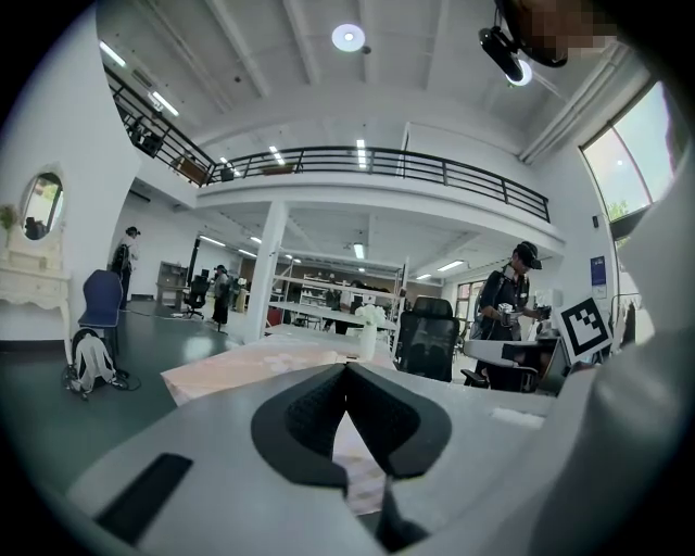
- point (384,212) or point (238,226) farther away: point (238,226)
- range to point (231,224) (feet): 13
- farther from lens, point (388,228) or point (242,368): point (388,228)
